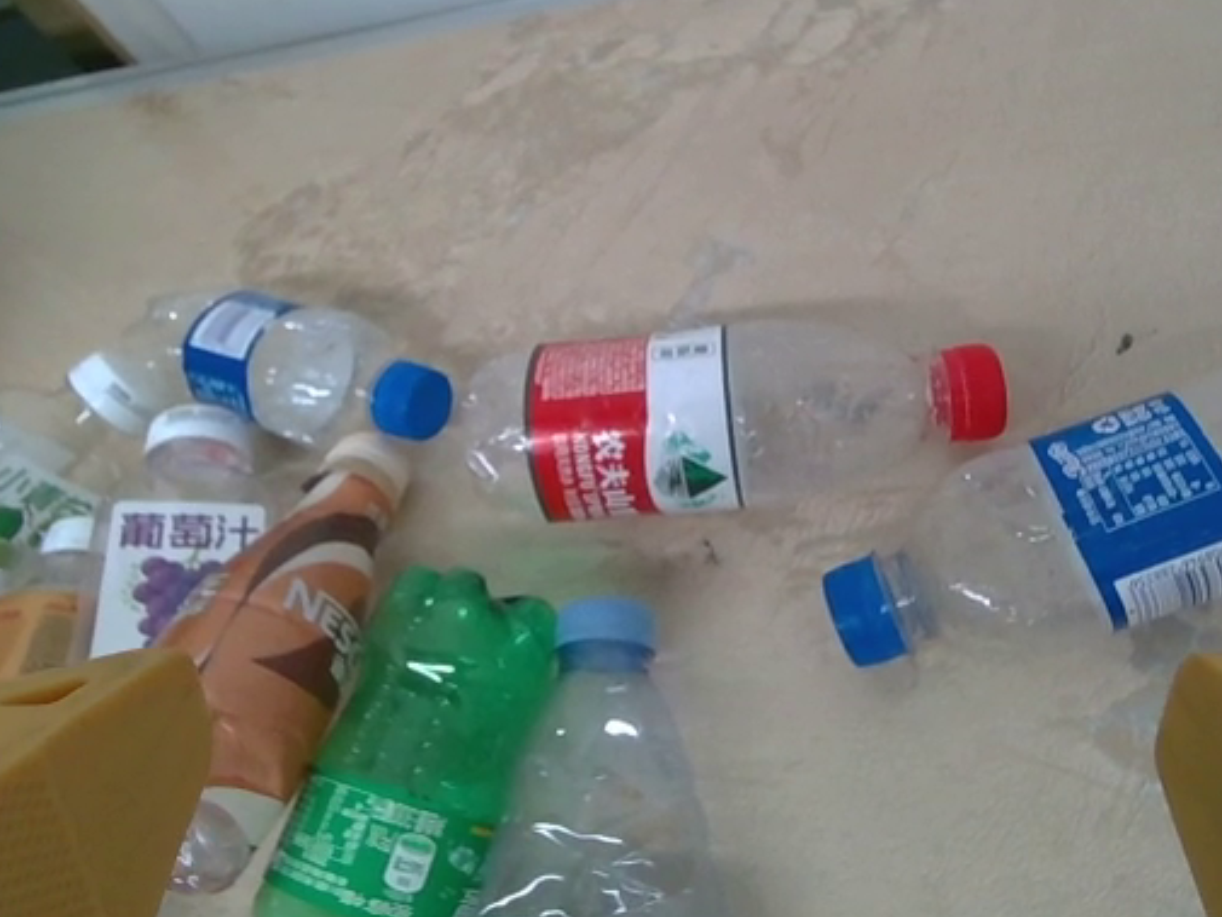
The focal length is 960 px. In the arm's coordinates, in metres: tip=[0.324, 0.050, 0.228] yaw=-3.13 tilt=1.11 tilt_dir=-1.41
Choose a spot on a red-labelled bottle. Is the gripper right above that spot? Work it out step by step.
Red-labelled bottle: at (717, 417)
Where the gripper would land: (908, 907)
Gap right in the image ≈ -0.035 m
Gap up in the image ≈ 0.127 m
Image right, in the arm's axes = (cos(yaw), sin(yaw)) = (cos(-3.13), sin(-3.13)) = (-1.000, -0.012)
Image up, in the arm's axes = (-sin(yaw), cos(yaw)) = (0.012, -1.000)
Move = gap right × image right + gap up × image up = -0.035 × (-1.000, -0.012) + 0.127 × (0.012, -1.000) = (0.037, -0.127) m
Goal = tip + move = (0.324, 0.050) + (0.037, -0.127) = (0.361, -0.077) m
Distance to move = √(0.037² + (-0.127)²) = 0.132 m
Lined up (within 0.02 m)? 0.132 ≥ 0.02, so no
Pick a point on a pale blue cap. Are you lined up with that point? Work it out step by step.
Pale blue cap: at (608, 623)
Where the gripper would land: (908, 907)
Gap right in the image ≈ -0.077 m
Gap up in the image ≈ 0.075 m
Image right, in the arm's axes = (cos(yaw), sin(yaw)) = (cos(-3.13), sin(-3.13)) = (-1.000, -0.012)
Image up, in the arm's axes = (-sin(yaw), cos(yaw)) = (0.012, -1.000)
Move = gap right × image right + gap up × image up = -0.077 × (-1.000, -0.012) + 0.075 × (0.012, -1.000) = (0.078, -0.074) m
Goal = tip + move = (0.324, 0.050) + (0.078, -0.074) = (0.402, -0.024) m
Distance to move = √(0.078² + (-0.074)²) = 0.108 m
Lined up (within 0.02 m)? 0.108 ≥ 0.02, so no
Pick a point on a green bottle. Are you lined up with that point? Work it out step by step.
Green bottle: at (402, 770)
Where the gripper would land: (908, 907)
Gap right in the image ≈ -0.132 m
Gap up in the image ≈ 0.032 m
Image right, in the arm's axes = (cos(yaw), sin(yaw)) = (cos(-3.13), sin(-3.13)) = (-1.000, -0.012)
Image up, in the arm's axes = (-sin(yaw), cos(yaw)) = (0.012, -1.000)
Move = gap right × image right + gap up × image up = -0.132 × (-1.000, -0.012) + 0.032 × (0.012, -1.000) = (0.132, -0.030) m
Goal = tip + move = (0.324, 0.050) + (0.132, -0.030) = (0.456, 0.020) m
Distance to move = √(0.132² + (-0.030)²) = 0.135 m
Lined up (within 0.02 m)? 0.135 ≥ 0.02, so no
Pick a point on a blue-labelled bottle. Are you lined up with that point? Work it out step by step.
Blue-labelled bottle: at (1140, 516)
Where the gripper would land: (908, 907)
Gap right in the image ≈ 0.076 m
Gap up in the image ≈ 0.082 m
Image right, in the arm's axes = (cos(yaw), sin(yaw)) = (cos(-3.13), sin(-3.13)) = (-1.000, -0.012)
Image up, in the arm's axes = (-sin(yaw), cos(yaw)) = (0.012, -1.000)
Move = gap right × image right + gap up × image up = 0.076 × (-1.000, -0.012) + 0.082 × (0.012, -1.000) = (-0.075, -0.083) m
Goal = tip + move = (0.324, 0.050) + (-0.075, -0.083) = (0.249, -0.033) m
Distance to move = √((-0.075)² + (-0.083)²) = 0.112 m
Lined up (within 0.02 m)? 0.112 ≥ 0.02, so no
